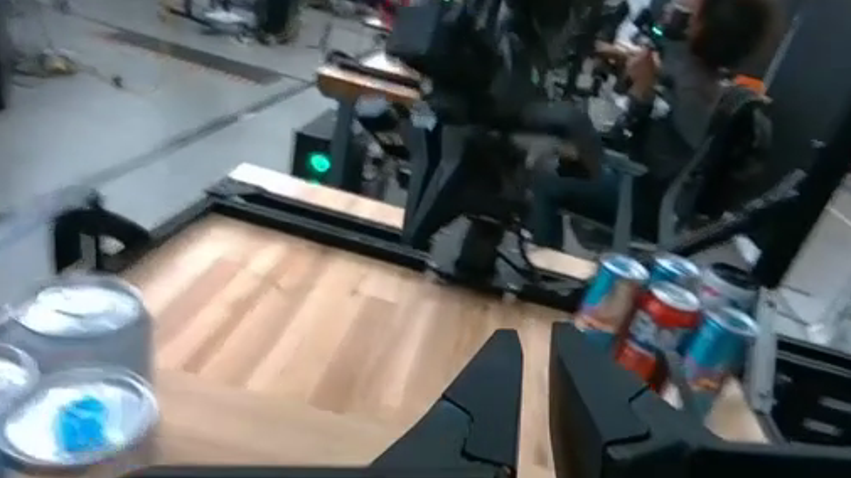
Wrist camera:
**Question:** Bucketing x into two bins where bin 0 is the right half, which does the red can near (663, 322) fall in, column 1 or column 0?
**Answer:** Column 0

**Question:** If a pan meant to centre the blue-tabbed can near (715, 349) went the right way but far too far, which edge of the view would the blue-tabbed can near (715, 349) drift toward, right or left?
**Answer:** Left

